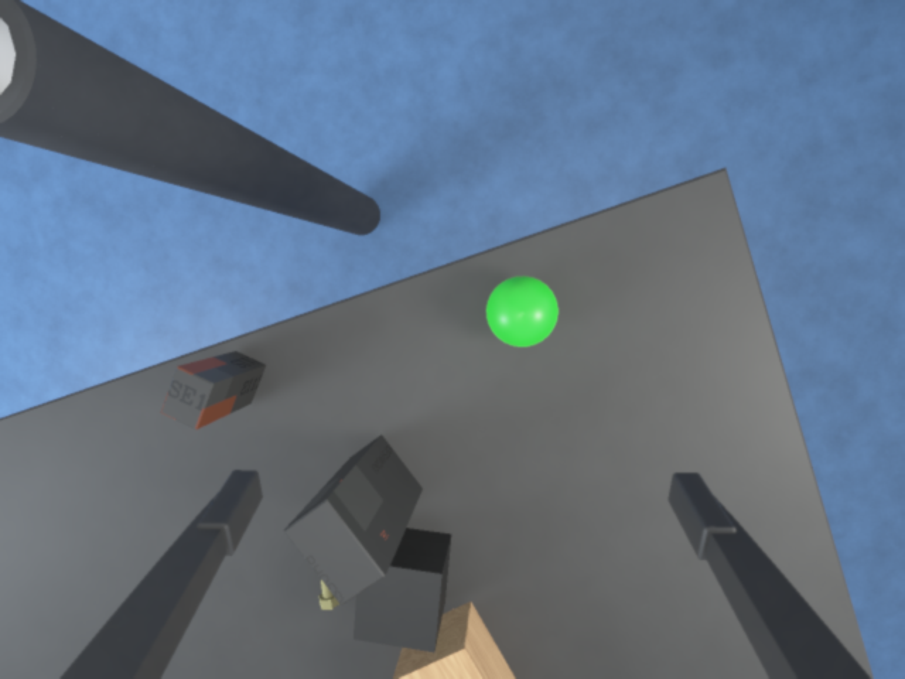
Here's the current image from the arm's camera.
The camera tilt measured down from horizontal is 81°.
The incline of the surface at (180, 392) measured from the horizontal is 0°.
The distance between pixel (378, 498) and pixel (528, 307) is 13 cm.
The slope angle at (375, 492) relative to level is 90°.
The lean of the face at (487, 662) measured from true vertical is 0°.
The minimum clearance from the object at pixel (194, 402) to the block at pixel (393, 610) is 12 cm.
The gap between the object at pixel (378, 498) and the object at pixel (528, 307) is 10 cm.
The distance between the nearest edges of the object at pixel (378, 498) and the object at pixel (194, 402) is 8 cm.
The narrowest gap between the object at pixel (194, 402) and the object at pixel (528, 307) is 15 cm.
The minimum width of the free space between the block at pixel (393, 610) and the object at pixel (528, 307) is 14 cm.
